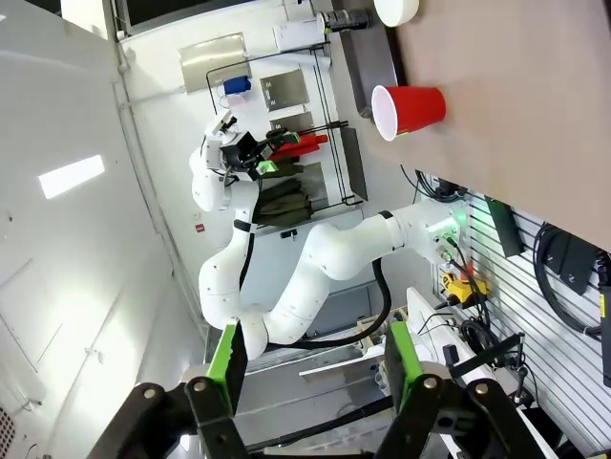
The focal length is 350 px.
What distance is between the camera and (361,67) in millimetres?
832

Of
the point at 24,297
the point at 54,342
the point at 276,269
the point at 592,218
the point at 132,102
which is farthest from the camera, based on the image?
the point at 276,269

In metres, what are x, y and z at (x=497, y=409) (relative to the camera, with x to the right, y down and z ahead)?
(0.058, 0.052, 0.084)

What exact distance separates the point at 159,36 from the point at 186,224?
2.07m

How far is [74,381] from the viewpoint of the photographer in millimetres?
1518

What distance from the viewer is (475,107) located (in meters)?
0.46

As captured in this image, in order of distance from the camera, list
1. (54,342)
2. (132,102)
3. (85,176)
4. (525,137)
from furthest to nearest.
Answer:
(132,102)
(85,176)
(54,342)
(525,137)

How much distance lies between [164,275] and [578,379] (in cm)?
346.6

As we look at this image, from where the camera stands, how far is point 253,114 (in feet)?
10.86

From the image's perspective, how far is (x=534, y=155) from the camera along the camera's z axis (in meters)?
0.37

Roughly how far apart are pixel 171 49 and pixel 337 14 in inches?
122.48

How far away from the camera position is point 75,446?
128.3 centimetres

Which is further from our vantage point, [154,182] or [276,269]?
[276,269]

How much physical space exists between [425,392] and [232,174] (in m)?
0.78

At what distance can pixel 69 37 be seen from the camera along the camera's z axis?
2.01 metres

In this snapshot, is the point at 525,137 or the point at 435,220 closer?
the point at 525,137

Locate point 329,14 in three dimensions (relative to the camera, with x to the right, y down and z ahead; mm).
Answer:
(51, -474, 635)

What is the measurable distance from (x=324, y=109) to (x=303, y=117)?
0.23 metres

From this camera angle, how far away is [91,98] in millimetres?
2396

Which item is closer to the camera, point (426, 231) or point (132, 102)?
point (426, 231)

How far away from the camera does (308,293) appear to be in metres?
0.85

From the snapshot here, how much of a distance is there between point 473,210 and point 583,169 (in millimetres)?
504

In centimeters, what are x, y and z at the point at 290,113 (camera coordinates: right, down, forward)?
(-15.8, -125.1, 337.0)
